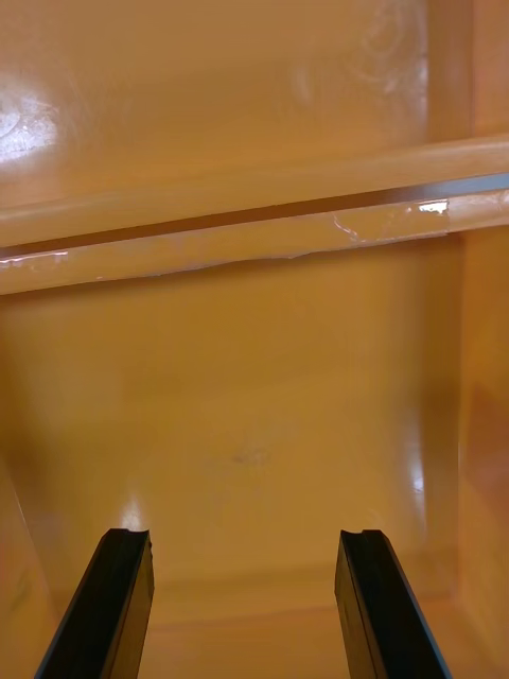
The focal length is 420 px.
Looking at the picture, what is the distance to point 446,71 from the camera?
0.217 m

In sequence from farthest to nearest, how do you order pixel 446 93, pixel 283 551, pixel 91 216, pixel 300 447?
pixel 283 551 > pixel 300 447 > pixel 446 93 > pixel 91 216

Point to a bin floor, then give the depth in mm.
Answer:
[256, 403], 266 mm

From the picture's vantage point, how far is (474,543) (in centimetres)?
28.8

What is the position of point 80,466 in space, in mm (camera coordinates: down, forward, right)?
(84, 276, -109)

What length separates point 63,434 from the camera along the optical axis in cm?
26.9

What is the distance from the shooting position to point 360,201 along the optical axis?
173mm

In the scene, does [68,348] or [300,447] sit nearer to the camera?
[68,348]

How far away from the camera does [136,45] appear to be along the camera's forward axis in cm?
20.9

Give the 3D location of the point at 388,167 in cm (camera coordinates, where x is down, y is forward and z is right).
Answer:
(-7.0, 16.9, 5.8)

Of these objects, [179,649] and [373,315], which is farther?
[179,649]

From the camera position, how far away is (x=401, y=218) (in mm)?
175

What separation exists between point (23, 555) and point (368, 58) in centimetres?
36.9

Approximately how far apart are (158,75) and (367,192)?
12.8 centimetres

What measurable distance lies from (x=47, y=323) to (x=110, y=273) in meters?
0.094

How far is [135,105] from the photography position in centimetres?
21.7

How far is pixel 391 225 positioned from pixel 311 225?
0.112ft

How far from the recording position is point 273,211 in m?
0.175
